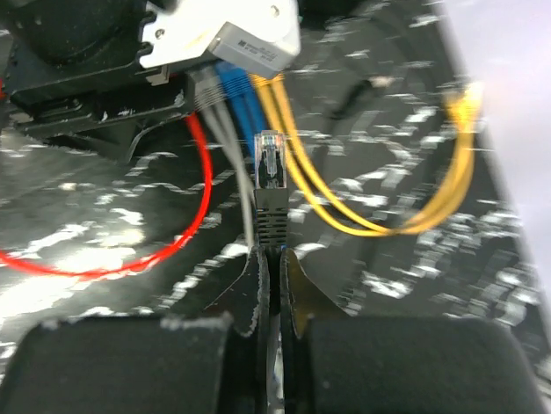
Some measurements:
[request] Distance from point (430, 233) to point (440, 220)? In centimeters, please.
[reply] 2.2 cm
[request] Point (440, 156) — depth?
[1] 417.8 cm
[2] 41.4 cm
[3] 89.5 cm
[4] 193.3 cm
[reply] 2
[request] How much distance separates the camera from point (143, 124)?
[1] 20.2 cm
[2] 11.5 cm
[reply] 1
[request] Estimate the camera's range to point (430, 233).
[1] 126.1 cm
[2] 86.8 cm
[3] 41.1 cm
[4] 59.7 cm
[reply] 3
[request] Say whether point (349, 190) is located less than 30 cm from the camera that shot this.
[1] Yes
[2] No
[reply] 2
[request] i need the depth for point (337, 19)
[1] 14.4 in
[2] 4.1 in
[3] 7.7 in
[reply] 1
